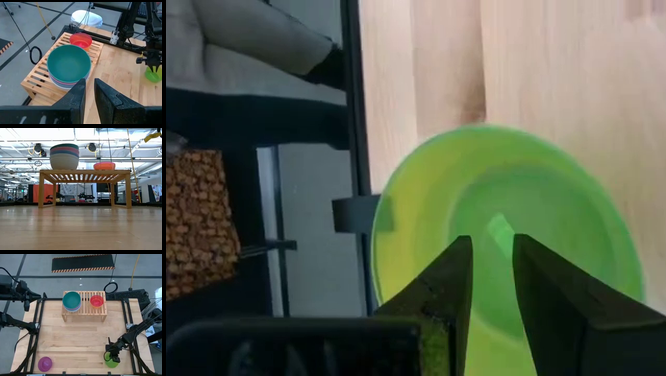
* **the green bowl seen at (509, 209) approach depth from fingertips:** 5.4 cm
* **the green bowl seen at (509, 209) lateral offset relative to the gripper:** 1.4 cm to the right
